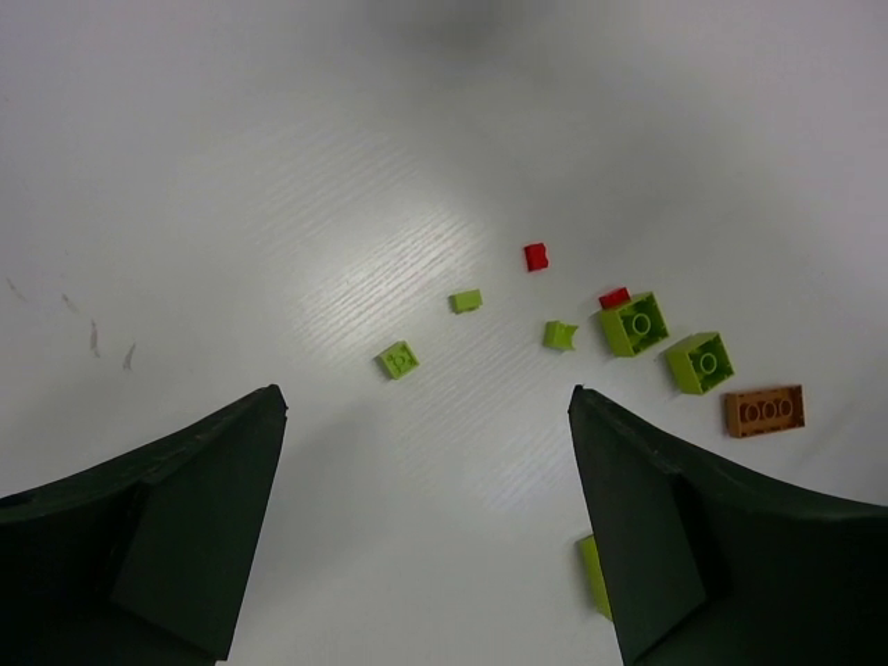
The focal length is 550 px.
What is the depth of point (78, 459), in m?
0.256
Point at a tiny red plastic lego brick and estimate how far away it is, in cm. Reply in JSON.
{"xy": [534, 253], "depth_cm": 33.3}
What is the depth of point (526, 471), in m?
0.332
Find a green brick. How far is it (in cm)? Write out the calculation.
Location: (698, 360)
Edges: (673, 375), (726, 352)
Span in pixels = sqrt((726 - 673)^2 + (375 - 352)^2) = 58 px
Actual span: about 3.8 cm
Depth = focal length * actual span / span in pixels = 550 * 3.8 / 58 = 36.0 cm
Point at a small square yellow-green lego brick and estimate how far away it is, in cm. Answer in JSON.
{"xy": [398, 360], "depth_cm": 30.0}
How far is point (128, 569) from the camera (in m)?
0.079
